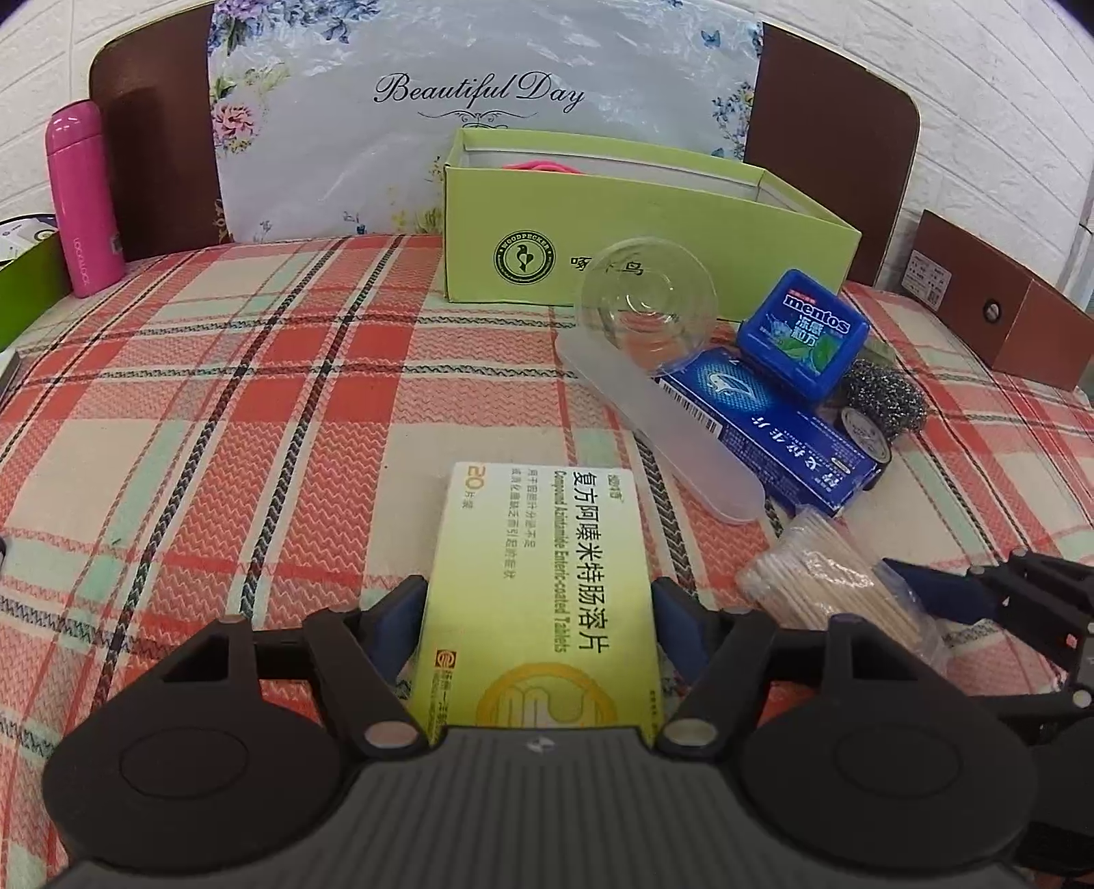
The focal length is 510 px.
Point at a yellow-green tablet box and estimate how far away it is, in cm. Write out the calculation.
Position in the image: (541, 589)
Opposite edges: (426, 600), (651, 601)
Apparent span = √((651 − 426)² + (601 − 600)²) = 225 px
Real span ≈ 6.5 cm
Depth = focal length × real span / apparent span = 510 × 6.5 / 225 = 14.7 cm
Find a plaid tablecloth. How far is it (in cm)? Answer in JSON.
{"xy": [238, 410], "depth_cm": 21.5}
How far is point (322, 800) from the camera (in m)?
0.046
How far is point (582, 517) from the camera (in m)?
0.166
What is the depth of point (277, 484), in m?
0.187
